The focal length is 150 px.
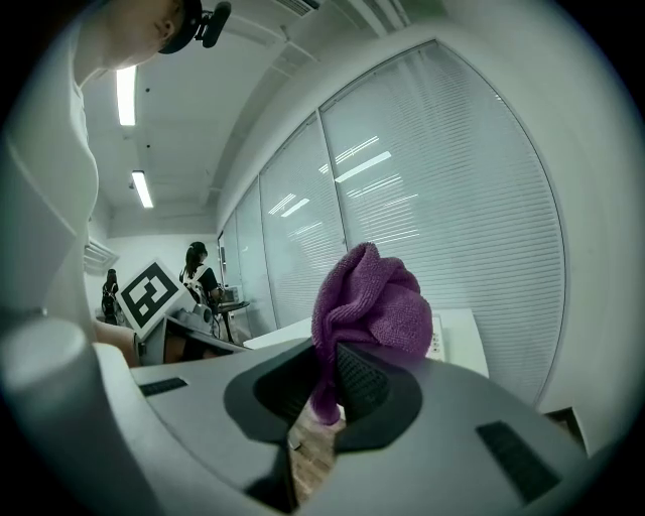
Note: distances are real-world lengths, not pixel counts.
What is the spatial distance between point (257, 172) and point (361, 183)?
1.58 meters

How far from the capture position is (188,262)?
125.2cm

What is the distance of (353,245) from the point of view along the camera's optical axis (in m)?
0.91

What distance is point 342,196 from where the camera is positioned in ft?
3.08

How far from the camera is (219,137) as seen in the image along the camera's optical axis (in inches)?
75.11

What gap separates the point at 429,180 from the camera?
0.58 metres

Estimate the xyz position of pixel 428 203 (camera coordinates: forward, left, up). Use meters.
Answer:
(0.598, -0.490, 0.261)

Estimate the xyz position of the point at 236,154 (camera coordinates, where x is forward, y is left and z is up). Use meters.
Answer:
(2.453, 1.737, 2.101)

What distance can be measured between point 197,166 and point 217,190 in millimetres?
1035

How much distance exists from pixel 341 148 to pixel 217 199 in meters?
4.32

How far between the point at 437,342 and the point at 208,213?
17.315 ft

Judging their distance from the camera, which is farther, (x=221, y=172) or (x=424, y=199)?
(x=221, y=172)

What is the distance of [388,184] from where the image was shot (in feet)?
2.38

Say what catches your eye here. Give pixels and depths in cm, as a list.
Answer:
- cloth (370, 301): 8.9 cm

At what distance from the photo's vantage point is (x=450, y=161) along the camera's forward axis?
0.49 metres

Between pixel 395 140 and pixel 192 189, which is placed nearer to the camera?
pixel 395 140

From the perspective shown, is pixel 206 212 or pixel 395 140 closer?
pixel 395 140

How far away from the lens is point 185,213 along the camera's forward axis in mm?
3295
